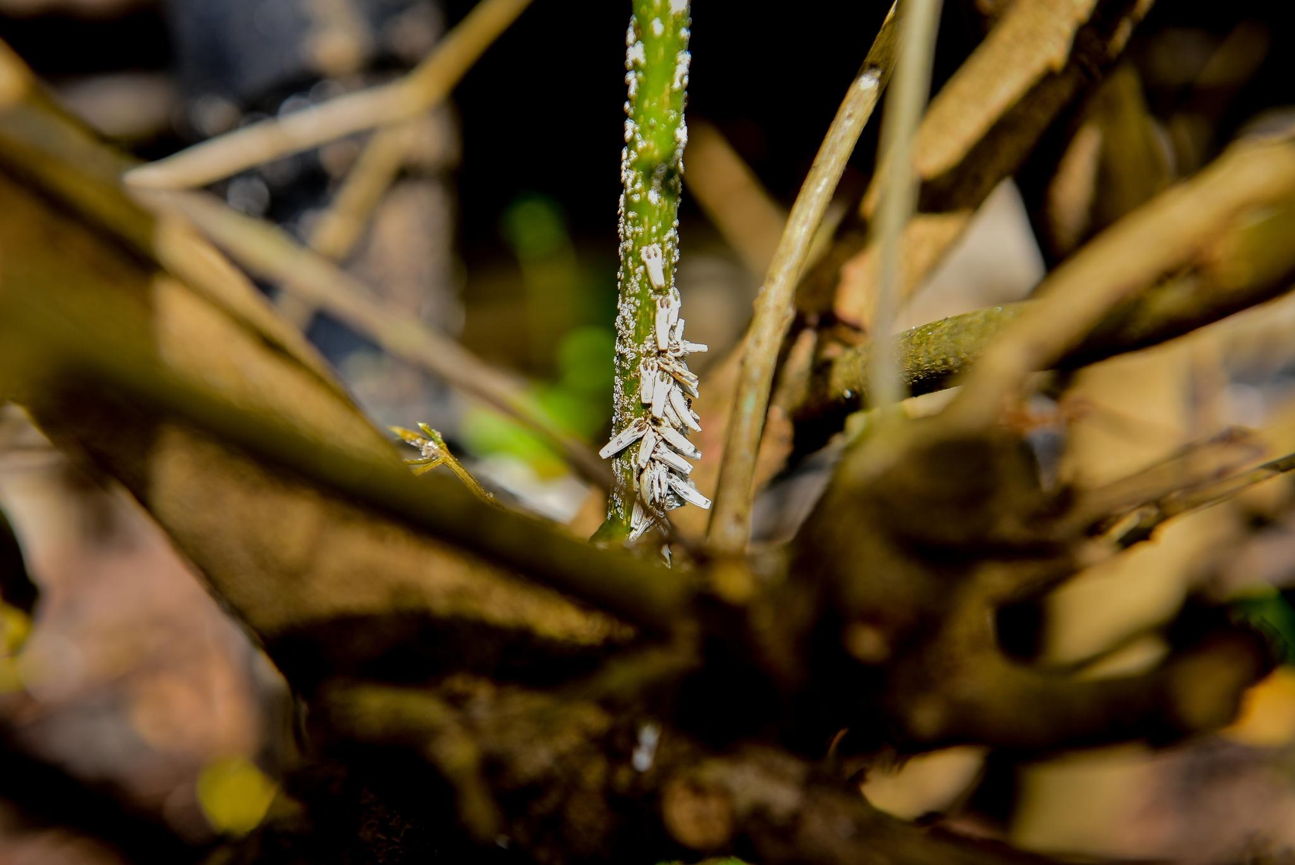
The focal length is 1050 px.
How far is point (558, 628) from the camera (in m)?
0.10
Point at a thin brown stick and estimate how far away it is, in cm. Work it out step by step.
Position in the image: (370, 317)
Edge pixels: (153, 192), (607, 472)
Apparent size = sqrt((607 - 153)^2 + (472 - 192)^2) = 533 px
True size: about 5.5 cm
Depth = focal length * true size / apparent size = 1050 * 5.5 / 533 = 10.8 cm
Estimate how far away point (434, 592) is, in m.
0.10
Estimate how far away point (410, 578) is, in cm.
9.6
